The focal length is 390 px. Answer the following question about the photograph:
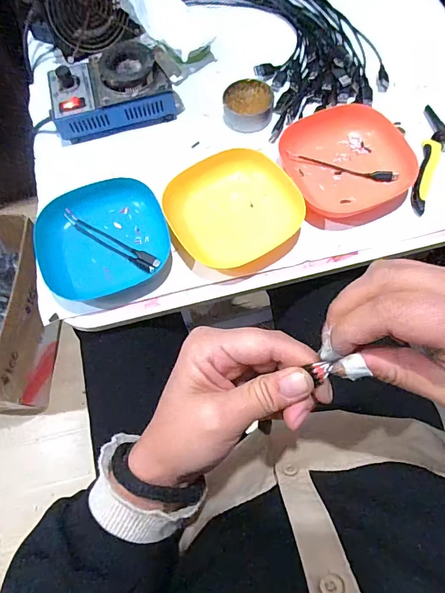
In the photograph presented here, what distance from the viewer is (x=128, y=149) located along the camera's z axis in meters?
0.501

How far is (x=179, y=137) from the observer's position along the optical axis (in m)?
0.503

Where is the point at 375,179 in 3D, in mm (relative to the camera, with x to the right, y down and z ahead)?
(176, -135, 447)

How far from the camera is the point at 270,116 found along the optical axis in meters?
0.489

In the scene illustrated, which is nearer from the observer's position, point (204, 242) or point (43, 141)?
point (204, 242)

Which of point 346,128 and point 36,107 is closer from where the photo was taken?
point 346,128

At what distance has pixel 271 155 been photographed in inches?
18.64

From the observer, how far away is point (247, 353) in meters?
0.213

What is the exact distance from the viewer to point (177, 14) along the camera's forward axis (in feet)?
1.715

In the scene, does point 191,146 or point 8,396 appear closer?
point 191,146

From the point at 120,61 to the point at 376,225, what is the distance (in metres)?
0.367

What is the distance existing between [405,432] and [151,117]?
0.450 m

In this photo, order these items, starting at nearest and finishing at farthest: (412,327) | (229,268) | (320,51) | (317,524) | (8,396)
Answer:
(412,327) < (317,524) < (229,268) < (320,51) < (8,396)

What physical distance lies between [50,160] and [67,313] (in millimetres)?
214

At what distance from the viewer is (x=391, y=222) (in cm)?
43.5

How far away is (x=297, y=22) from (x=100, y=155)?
34.0 cm

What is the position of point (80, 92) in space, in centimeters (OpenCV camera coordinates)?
(-17.6, -25.2, 47.9)

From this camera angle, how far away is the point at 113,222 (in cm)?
45.3

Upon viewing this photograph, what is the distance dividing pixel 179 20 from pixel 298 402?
53.7cm

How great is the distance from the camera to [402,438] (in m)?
0.307

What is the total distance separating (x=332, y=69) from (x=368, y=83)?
5.1 cm

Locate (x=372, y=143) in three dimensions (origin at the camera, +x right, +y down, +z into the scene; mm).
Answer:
(179, -182, 463)

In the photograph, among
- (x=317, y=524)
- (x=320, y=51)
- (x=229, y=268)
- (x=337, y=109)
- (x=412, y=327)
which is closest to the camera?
(x=412, y=327)
